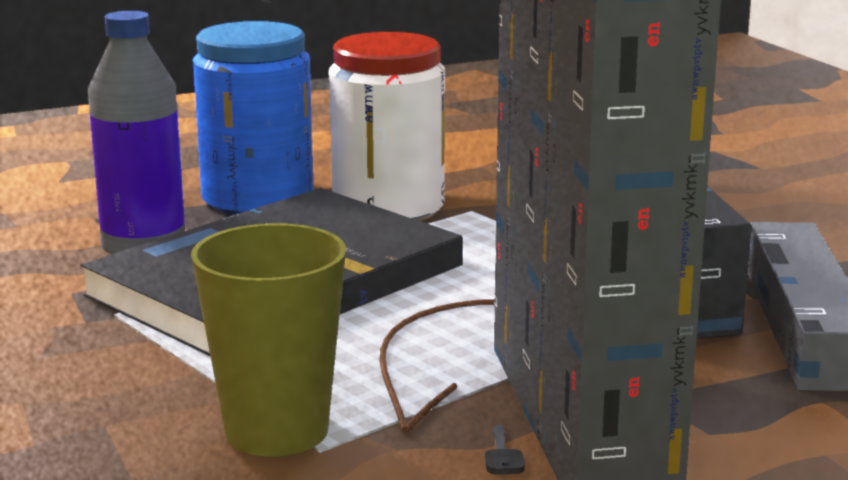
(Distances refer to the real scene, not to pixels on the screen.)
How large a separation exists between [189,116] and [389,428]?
0.650 meters

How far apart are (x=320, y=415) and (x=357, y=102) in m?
0.352

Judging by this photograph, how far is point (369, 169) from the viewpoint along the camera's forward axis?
3.604ft

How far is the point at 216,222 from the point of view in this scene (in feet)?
3.469

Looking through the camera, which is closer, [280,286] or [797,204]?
[280,286]

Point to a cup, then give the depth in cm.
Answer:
[272, 331], 75.1 cm

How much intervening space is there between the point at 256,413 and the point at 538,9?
25.7 centimetres

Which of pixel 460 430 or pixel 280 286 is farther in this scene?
pixel 460 430

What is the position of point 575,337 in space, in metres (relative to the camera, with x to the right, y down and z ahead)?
(0.073, 0.047, 0.707)

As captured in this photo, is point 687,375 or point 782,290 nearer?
point 687,375

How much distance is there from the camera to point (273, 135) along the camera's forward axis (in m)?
1.113

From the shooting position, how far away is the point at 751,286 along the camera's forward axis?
3.305 feet

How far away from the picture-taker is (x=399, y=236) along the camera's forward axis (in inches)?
40.57

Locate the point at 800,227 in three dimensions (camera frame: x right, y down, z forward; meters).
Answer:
(0.258, -0.009, 1.006)

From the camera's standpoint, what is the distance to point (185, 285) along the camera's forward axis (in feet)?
3.113

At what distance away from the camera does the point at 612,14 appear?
640mm

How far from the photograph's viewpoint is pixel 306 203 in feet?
3.592

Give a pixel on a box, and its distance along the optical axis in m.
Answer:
(802, 301), 0.888 m

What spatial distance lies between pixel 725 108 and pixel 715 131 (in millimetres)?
79
